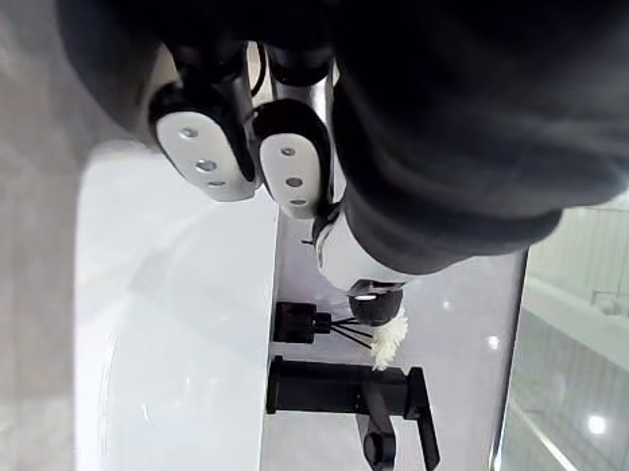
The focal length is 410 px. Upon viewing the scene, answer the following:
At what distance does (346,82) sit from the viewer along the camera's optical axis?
6.3cm

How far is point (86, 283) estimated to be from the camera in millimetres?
223

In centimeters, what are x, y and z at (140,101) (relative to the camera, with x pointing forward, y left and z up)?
(15.6, 6.1, 4.8)

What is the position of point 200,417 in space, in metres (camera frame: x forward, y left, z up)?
(0.325, 0.084, -0.137)

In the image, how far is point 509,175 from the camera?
59 mm

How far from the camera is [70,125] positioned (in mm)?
166

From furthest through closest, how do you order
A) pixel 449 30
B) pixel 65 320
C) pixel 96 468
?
pixel 96 468 → pixel 65 320 → pixel 449 30

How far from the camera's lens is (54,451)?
0.767ft

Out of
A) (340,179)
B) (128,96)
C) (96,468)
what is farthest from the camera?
(96,468)

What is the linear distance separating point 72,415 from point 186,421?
9.4cm

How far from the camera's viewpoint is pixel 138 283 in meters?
0.274

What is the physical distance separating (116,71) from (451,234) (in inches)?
4.52

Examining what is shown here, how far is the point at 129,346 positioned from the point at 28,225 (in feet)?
0.467

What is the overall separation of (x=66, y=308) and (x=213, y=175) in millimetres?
144

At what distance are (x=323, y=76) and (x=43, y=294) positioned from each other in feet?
0.552

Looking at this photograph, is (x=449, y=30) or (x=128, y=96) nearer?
(x=449, y=30)

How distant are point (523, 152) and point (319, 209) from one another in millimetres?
78

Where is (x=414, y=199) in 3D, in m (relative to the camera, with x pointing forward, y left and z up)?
(0.071, -0.018, 0.006)

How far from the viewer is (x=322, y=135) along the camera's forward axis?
9.6 centimetres

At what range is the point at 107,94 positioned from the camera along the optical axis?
0.474 feet

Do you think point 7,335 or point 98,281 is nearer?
point 7,335

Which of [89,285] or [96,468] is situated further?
[96,468]

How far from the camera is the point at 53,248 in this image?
19.2 cm
